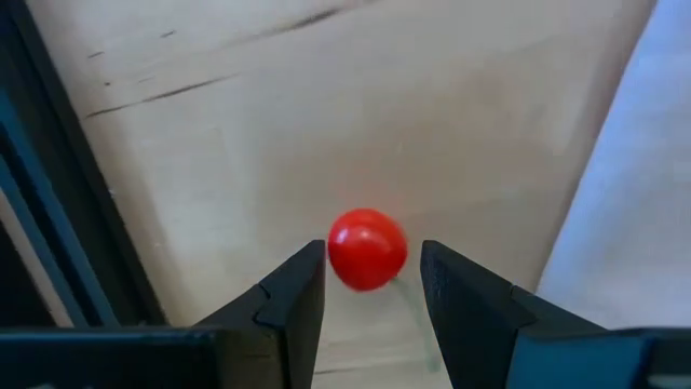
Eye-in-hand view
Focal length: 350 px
### For this image, determine the depth of pixel 81,209. Give it in centimetres. Roughly is fine. Leave out the unit.
12

### How far is pixel 411,125 from where the picture was taken? Give it in centimetres. Roughly is fine. Leave out the unit.
11

### Give me the depth of pixel 214,111. Give it in centimetres. Roughly is fine. Leave out the unit.
12

